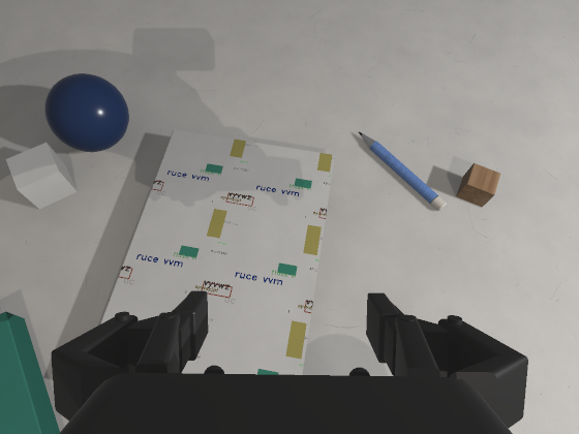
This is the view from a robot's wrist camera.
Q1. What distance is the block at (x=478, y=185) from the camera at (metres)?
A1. Approximately 0.341 m.

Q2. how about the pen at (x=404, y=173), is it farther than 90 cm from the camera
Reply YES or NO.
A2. NO.

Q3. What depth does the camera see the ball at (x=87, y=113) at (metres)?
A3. Approximately 0.318 m.

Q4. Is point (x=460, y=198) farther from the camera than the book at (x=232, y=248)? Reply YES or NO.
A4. YES.

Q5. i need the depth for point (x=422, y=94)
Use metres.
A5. Approximately 0.415 m.

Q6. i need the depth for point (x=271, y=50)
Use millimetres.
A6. Approximately 436 mm.

